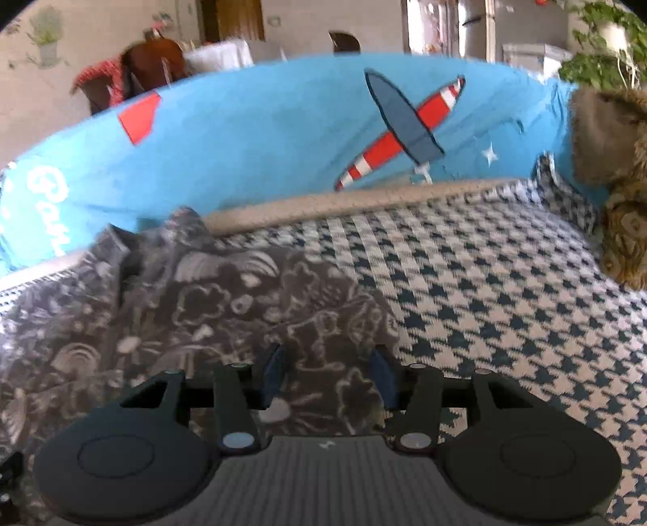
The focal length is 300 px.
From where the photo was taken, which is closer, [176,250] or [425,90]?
[176,250]

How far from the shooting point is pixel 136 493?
3.5 cm

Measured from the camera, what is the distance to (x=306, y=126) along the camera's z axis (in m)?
0.287

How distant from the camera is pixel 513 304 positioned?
0.188 meters

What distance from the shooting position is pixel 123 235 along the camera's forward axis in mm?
260

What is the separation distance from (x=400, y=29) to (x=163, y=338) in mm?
4039

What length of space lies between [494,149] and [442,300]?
0.808 ft

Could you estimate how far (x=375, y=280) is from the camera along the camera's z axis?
0.725ft

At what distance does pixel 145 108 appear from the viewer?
0.256 m

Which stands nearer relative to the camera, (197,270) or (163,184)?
(197,270)

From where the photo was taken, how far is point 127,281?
0.222m

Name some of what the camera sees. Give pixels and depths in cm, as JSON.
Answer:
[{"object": "large blue cushion", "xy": [263, 153], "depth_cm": 29.4}]

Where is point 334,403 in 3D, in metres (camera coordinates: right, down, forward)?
(0.004, 0.053, 0.123)

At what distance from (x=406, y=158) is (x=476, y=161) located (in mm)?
96

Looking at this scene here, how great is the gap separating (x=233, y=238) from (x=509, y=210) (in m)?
0.300

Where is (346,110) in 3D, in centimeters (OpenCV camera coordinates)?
(2.2, -18.0, 28.4)

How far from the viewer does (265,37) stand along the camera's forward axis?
9.036 ft

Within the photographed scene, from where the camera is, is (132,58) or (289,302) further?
(132,58)
